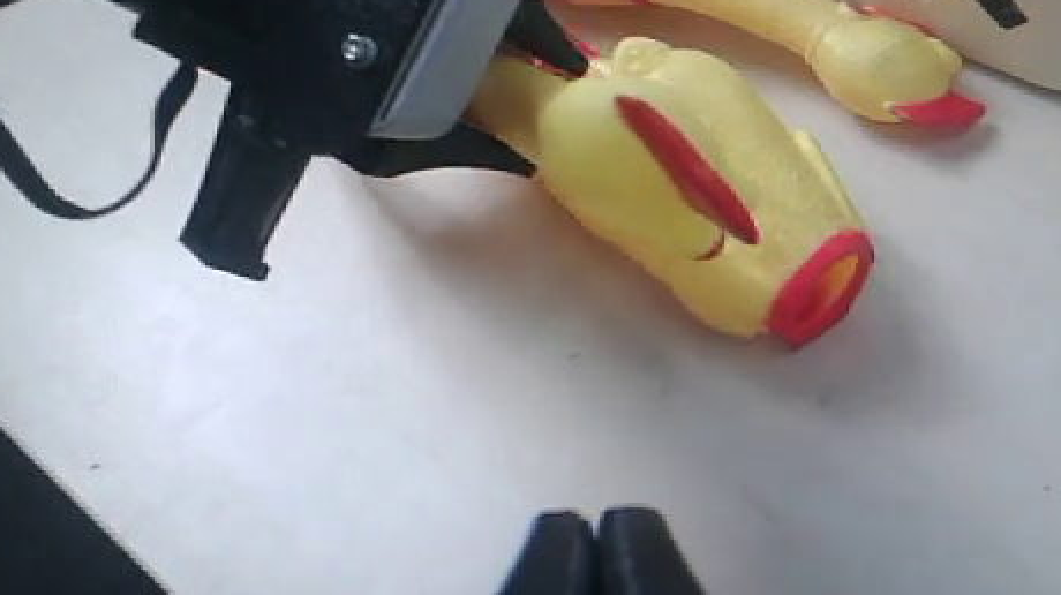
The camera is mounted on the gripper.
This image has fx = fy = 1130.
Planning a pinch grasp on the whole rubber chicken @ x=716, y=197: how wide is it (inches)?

Roughly 3.0 in.

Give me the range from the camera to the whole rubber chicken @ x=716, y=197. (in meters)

Roughly 0.382 m.

